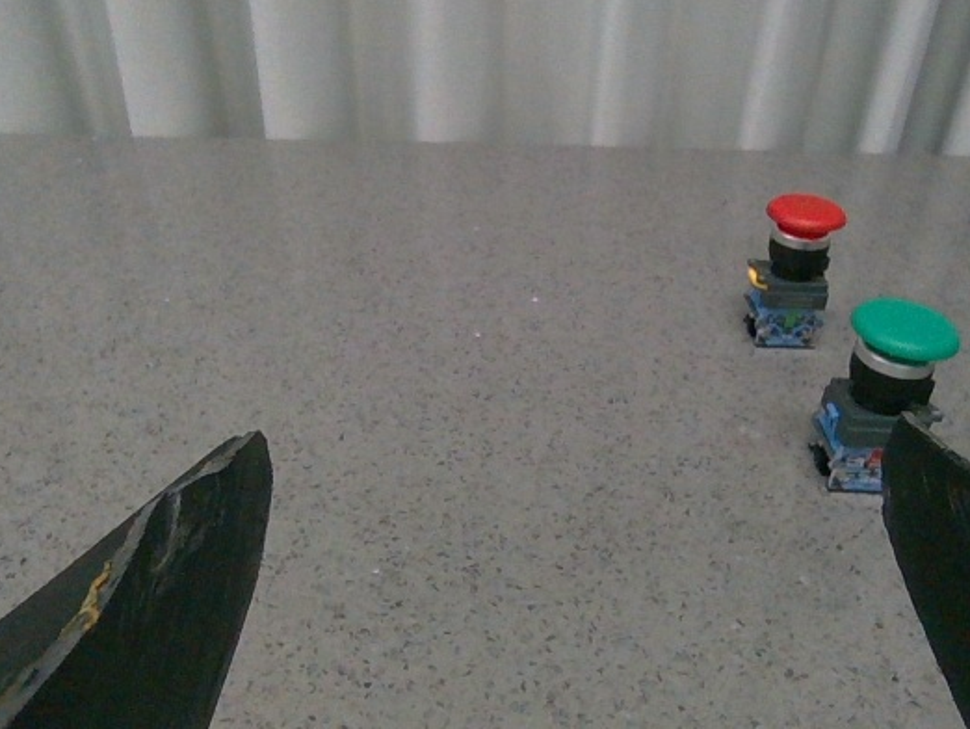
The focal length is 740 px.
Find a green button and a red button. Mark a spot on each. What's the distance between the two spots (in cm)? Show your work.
Green button: at (907, 330), depth ~ 27.8 cm
Red button: at (803, 216), depth ~ 36.1 cm
Offset across the image ~ 5.1 cm
Depth offset = 36.1 - 27.8 = 8.3 cm
Total distance = sqrt(offset across the image**2 + depth offset**2) = sqrt(5.1**2 + 8.3**2) = 9.7 cm
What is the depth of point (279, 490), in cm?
29.9
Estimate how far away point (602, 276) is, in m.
0.463
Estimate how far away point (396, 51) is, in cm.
65.0
